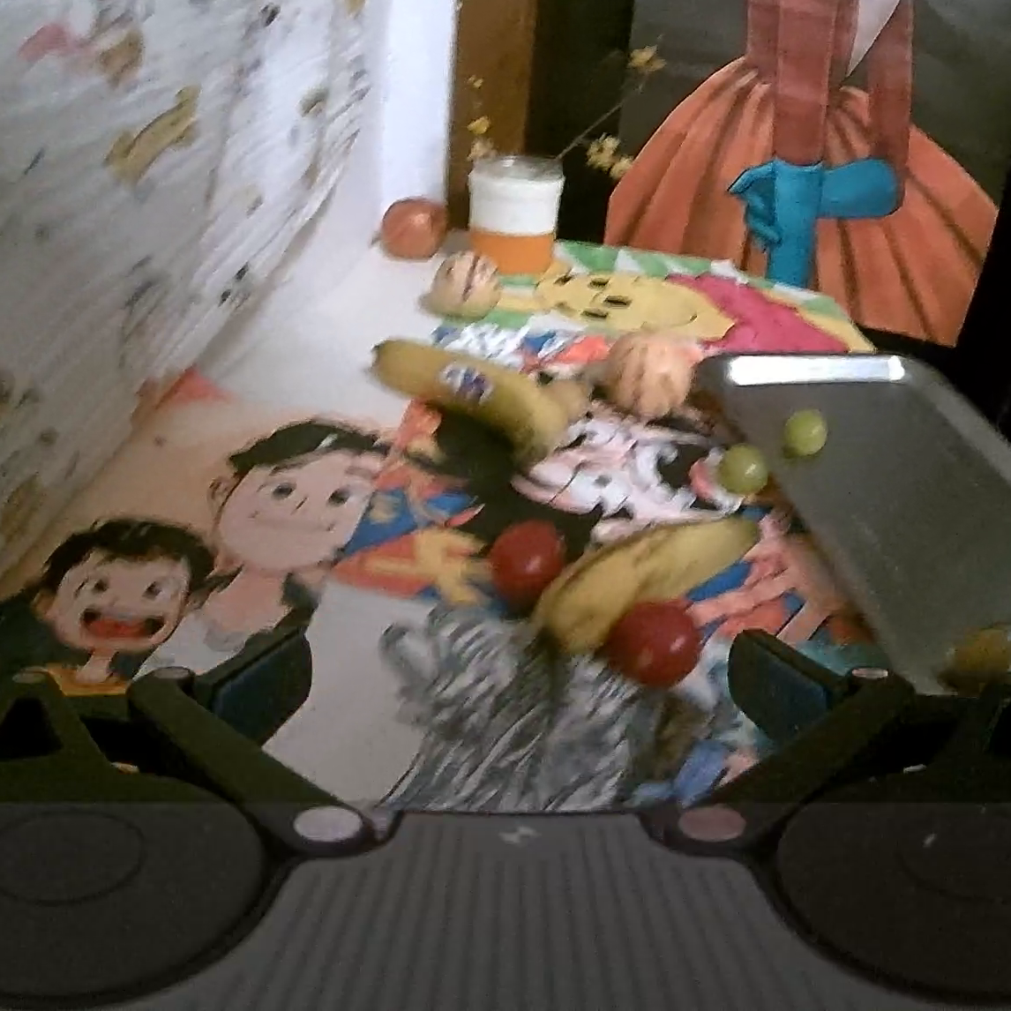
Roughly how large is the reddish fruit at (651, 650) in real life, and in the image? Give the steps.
Actual span ≈ 3.0 cm
Opposite edges: (637, 680), (676, 602)
Span in pixels = √((676 - 637)² + (680 - 602)²) = 87 px
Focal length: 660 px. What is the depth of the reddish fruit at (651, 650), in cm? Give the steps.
Depth = focal length × actual span / span in pixels = 660 × 3.0 / 87 = 22.8 cm
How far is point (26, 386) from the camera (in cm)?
18.6
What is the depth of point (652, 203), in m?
0.82
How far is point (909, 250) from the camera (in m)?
0.80
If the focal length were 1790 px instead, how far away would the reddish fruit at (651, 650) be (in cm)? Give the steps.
Depth = focal length × actual span / span in pixels = 1790 × 3.0 / 87 = 61.7 cm
